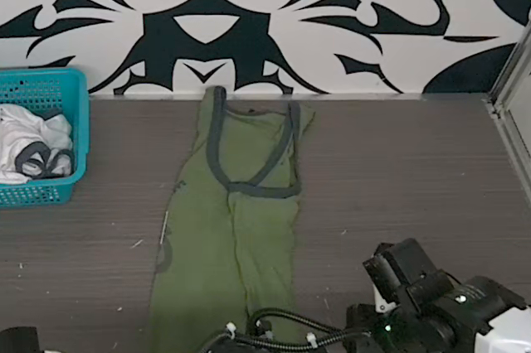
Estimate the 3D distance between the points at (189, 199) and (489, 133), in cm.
61.2
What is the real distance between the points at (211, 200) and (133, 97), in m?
0.317
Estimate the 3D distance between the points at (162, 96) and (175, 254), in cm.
39.2
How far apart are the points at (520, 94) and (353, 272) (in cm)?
55.5
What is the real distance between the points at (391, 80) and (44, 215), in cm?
72.7
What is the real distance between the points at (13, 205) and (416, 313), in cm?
66.4
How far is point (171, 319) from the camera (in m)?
0.926
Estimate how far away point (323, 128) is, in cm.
123.2
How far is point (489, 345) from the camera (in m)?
0.560
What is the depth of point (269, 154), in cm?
113.0
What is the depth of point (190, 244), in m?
1.010
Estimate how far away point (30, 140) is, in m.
0.970
